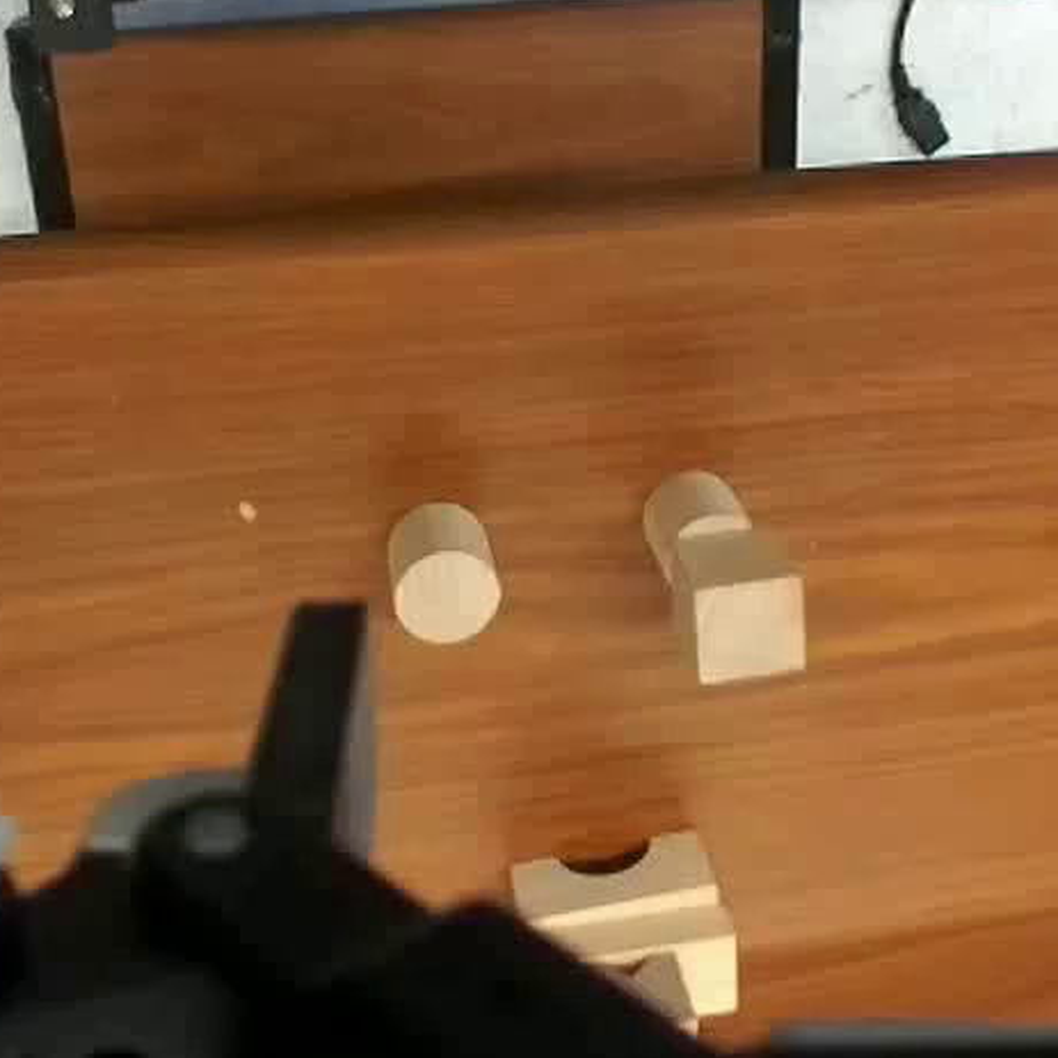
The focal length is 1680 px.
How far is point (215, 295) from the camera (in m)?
0.447
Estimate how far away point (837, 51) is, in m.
1.192
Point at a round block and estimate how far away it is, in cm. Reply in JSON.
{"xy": [444, 574], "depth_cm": 45.7}
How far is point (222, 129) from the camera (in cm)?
102.3
